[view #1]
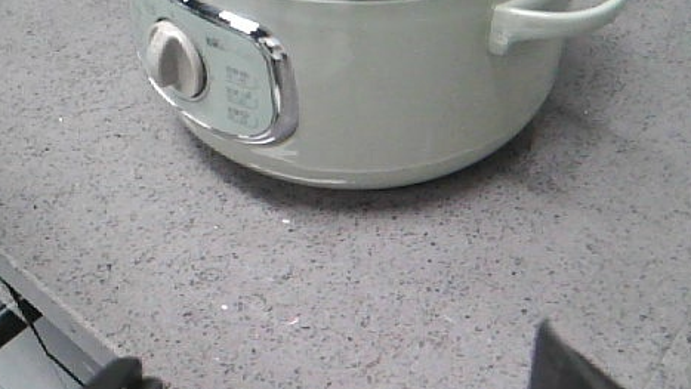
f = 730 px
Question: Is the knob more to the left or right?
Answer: Left

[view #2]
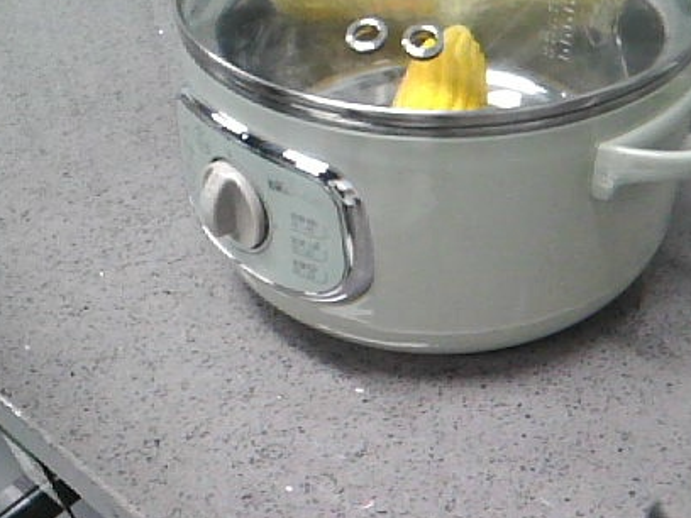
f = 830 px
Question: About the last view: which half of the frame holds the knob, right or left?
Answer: Left

